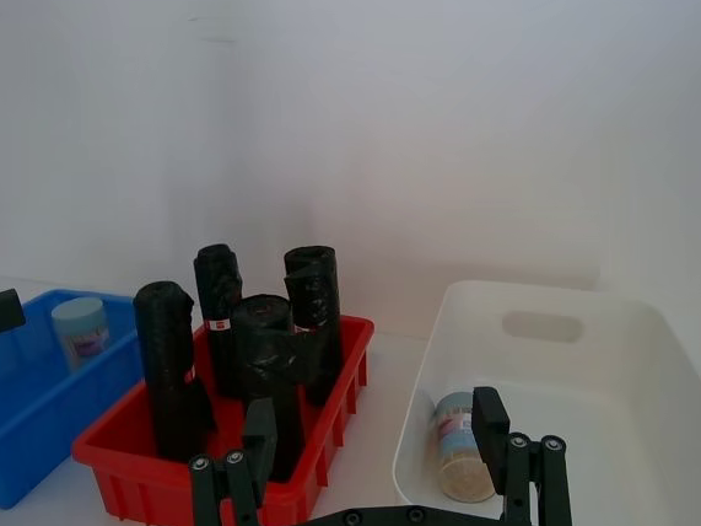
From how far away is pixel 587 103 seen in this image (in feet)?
1.491

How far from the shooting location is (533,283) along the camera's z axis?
1.764 feet

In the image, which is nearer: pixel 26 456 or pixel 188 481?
pixel 188 481

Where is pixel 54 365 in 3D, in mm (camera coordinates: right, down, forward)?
(-344, 119, 568)

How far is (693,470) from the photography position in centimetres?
32.2

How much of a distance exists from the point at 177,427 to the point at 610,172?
46.5 cm

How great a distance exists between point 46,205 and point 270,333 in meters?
0.564

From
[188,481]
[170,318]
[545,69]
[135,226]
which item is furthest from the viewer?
[135,226]

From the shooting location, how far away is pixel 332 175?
56.4cm

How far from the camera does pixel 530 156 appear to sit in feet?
1.604

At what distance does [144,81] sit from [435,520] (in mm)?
619

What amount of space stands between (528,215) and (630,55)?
6.85 inches

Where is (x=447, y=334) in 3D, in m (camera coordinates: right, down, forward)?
(0.096, 0.071, 0.478)

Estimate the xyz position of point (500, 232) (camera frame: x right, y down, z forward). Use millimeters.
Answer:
(165, -33, 529)

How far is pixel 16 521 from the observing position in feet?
1.243

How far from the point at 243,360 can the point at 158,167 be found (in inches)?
15.37

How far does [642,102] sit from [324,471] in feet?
1.427

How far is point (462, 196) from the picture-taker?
1.728 ft

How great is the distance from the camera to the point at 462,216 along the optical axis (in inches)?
21.08

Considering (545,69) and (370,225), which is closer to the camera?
(545,69)

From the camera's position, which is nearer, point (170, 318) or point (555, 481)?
point (555, 481)

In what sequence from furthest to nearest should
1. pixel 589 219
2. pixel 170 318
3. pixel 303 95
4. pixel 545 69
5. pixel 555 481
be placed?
pixel 303 95, pixel 589 219, pixel 545 69, pixel 170 318, pixel 555 481

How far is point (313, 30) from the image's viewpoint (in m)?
0.508
